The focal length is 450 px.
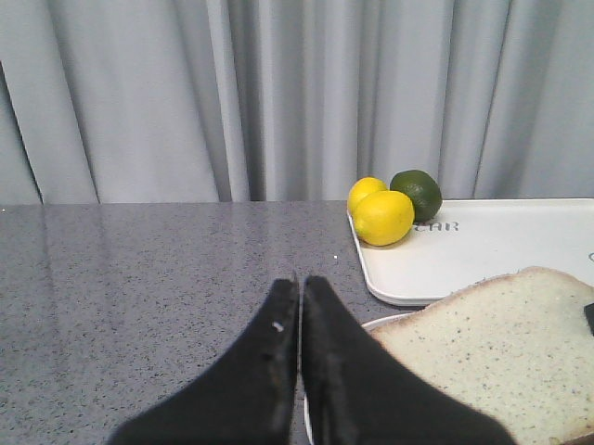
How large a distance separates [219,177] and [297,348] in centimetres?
67.6

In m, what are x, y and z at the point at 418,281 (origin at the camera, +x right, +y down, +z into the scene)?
(0.124, 0.082, 0.471)

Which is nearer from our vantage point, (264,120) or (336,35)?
(336,35)

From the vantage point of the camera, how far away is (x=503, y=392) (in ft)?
0.526

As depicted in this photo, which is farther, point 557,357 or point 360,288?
point 360,288

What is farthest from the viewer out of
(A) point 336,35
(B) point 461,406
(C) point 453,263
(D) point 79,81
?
(D) point 79,81

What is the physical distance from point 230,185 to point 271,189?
2.70 inches

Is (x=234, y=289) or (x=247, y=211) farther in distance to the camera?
(x=247, y=211)

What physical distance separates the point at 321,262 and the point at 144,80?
39.6 centimetres

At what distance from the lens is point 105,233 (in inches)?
25.05

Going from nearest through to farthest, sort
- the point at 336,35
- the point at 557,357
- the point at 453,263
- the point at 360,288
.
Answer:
the point at 557,357 < the point at 360,288 < the point at 453,263 < the point at 336,35

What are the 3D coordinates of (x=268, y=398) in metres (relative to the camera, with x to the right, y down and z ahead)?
(-0.004, 0.028, 0.065)

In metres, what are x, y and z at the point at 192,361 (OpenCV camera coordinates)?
(-0.085, 0.129, 0.369)

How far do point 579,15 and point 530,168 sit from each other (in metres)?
0.241

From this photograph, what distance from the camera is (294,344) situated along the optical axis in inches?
3.95

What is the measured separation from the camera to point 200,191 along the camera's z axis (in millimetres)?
750

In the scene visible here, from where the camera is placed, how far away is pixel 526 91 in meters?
0.706

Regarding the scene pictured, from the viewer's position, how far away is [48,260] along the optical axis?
56.4cm

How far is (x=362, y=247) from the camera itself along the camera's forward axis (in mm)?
551

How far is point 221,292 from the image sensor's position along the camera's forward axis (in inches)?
18.52

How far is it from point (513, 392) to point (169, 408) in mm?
141

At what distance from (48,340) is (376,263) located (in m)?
0.330

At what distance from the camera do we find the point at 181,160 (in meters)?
0.732
